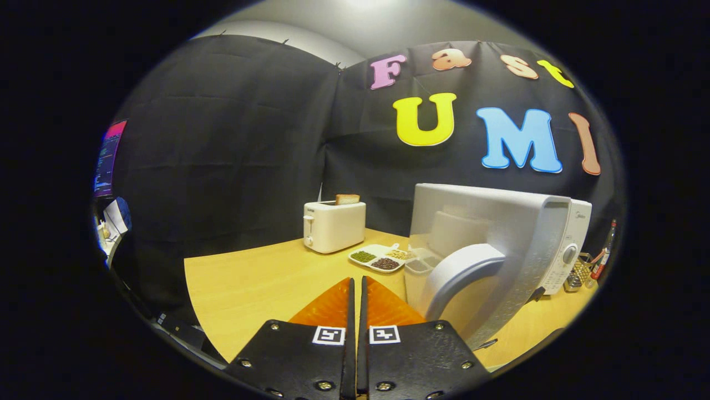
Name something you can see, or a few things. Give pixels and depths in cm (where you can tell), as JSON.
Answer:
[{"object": "white boxy microwave", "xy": [554, 244]}, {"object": "pale wooden desk", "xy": [249, 283], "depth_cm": 30.7}, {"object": "white toaster", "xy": [334, 225], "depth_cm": 52.3}]

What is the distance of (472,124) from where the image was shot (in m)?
0.527

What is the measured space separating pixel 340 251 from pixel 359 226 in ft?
0.410

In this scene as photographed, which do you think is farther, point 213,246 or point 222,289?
point 213,246

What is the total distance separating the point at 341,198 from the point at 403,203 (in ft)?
1.009

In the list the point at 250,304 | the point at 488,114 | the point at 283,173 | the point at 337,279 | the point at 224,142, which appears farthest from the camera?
the point at 283,173

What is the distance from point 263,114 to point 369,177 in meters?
0.620

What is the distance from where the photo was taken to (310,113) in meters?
0.841

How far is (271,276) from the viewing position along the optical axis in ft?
1.162

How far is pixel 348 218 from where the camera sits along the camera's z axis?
0.566 metres

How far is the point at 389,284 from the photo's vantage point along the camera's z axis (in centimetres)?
36.0

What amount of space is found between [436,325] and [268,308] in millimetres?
298

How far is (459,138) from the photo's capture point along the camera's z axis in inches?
22.54

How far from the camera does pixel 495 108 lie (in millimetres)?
444

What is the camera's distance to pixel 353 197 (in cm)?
59.9

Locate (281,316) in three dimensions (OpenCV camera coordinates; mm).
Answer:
(-127, 203, 222)

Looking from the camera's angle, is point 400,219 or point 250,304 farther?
point 400,219

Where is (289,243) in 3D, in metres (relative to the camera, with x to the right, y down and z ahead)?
(-0.247, 0.144, 0.595)
